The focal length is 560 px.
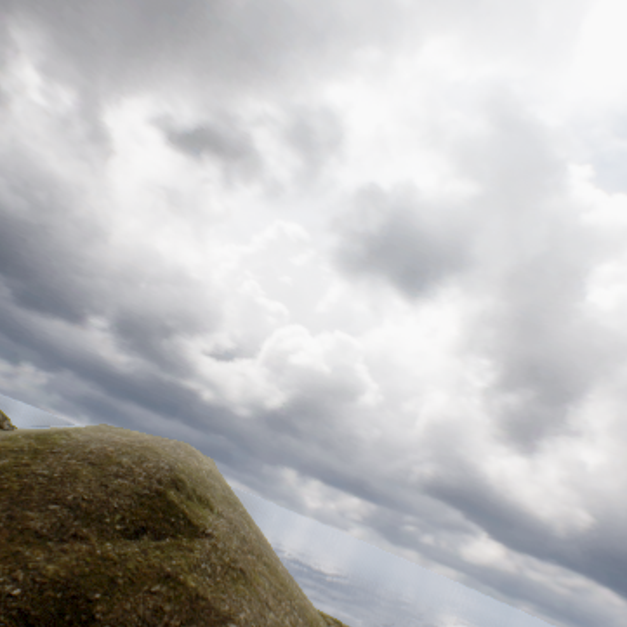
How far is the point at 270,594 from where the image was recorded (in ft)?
26.9

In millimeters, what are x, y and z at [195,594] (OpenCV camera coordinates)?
(-1587, 3723, 7072)

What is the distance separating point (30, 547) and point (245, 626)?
2954mm

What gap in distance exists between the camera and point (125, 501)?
8192mm

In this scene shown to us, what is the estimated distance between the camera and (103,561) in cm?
695

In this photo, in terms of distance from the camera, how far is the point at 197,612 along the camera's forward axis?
22.5 ft

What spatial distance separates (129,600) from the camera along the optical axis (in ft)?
21.5

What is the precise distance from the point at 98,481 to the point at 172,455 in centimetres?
193

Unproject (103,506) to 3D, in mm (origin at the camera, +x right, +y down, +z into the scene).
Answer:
(-3148, 2886, 7906)

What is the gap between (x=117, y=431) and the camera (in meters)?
11.0

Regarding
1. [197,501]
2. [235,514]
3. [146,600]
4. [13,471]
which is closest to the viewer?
[146,600]

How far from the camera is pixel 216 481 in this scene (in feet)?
34.6

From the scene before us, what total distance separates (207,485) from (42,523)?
11.0 feet

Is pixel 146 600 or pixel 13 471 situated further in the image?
pixel 13 471

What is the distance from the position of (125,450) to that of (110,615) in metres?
3.56

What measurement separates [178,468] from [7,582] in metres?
3.66

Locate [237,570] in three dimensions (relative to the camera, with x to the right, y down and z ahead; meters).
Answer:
(-1.18, 3.85, 8.06)

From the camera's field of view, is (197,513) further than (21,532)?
Yes

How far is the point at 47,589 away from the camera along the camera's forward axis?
6.24m

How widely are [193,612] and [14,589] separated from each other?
2151 millimetres

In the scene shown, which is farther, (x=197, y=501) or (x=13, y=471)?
(x=197, y=501)

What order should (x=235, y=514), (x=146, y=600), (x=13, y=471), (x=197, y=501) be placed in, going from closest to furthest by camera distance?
1. (x=146, y=600)
2. (x=13, y=471)
3. (x=197, y=501)
4. (x=235, y=514)

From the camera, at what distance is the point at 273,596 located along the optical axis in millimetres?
8249
